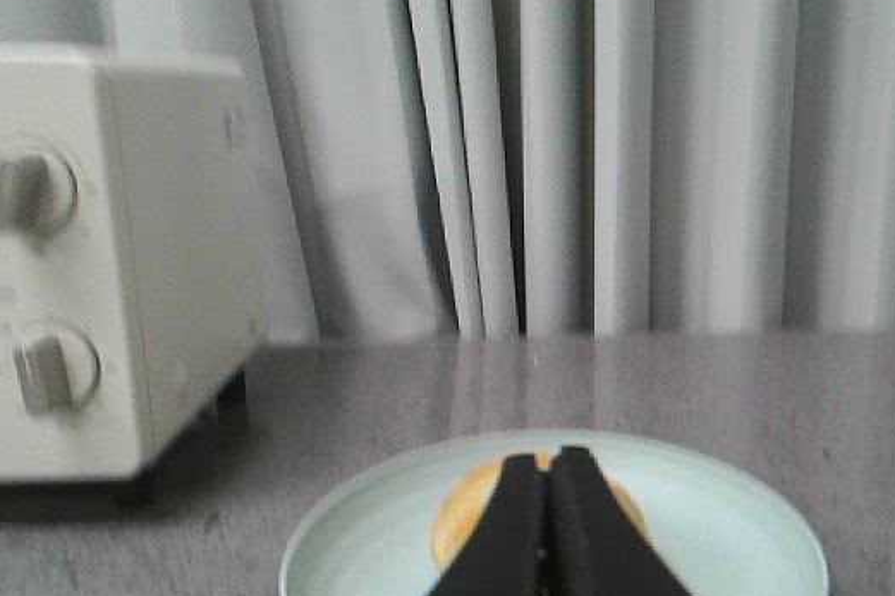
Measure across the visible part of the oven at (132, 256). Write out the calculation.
True size ≈ 18.3 cm
Endpoints: (132, 60), (132, 478)
Apparent size = 478 - 60 = 418 px
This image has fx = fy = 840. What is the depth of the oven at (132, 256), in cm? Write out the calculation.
Distance from the camera = focal length · true size / apparent size = 840 · 18.3 / 418 = 36.8 cm
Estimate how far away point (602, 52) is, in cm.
66.2
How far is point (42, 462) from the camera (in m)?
0.368
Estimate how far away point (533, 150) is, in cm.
68.1
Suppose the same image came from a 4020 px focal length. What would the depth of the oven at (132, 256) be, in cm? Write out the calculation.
Distance from the camera = focal length · true size / apparent size = 4020 · 18.3 / 418 = 176.0 cm
